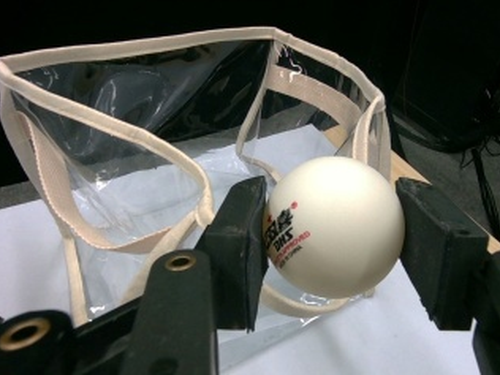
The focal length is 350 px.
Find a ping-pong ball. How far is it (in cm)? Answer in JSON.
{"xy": [333, 225], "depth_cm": 8.4}
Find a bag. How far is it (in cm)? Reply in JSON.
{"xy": [146, 121], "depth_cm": 31.3}
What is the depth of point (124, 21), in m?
0.964
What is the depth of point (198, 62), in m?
0.308
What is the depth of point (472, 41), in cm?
129.7
